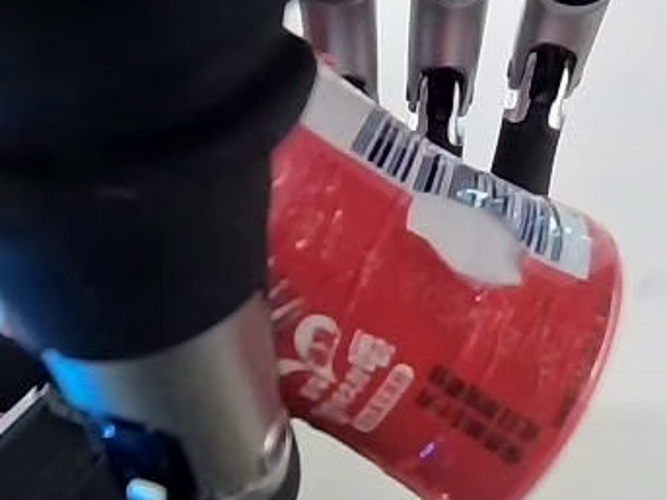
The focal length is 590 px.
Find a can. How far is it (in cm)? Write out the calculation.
Pixel: (444, 300)
Edges: (338, 439), (489, 175)
Size in pixels = √((489 - 338)² + (439 - 175)²) = 304 px
True size ≈ 5.0 cm
Distance = focal length × true size / size in pixels = 590 × 5.0 / 304 = 9.7 cm
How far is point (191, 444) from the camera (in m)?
0.077
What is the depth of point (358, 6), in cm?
13.4
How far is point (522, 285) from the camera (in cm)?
9.4
